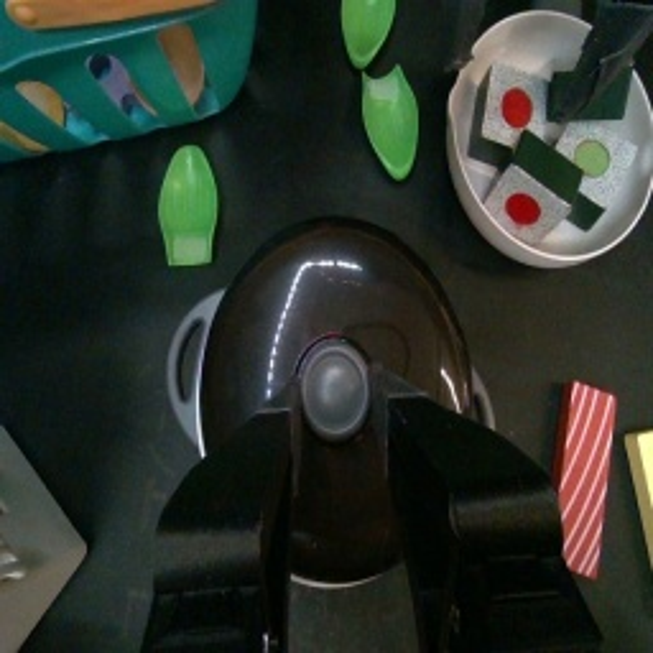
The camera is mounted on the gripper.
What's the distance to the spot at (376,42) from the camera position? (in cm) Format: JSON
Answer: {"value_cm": 24.6}
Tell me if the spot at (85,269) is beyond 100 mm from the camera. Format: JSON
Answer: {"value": true}
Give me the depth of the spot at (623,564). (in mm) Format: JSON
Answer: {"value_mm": 216}
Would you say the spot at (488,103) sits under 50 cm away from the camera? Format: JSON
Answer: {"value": true}
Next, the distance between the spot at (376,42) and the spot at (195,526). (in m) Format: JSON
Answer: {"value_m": 0.244}
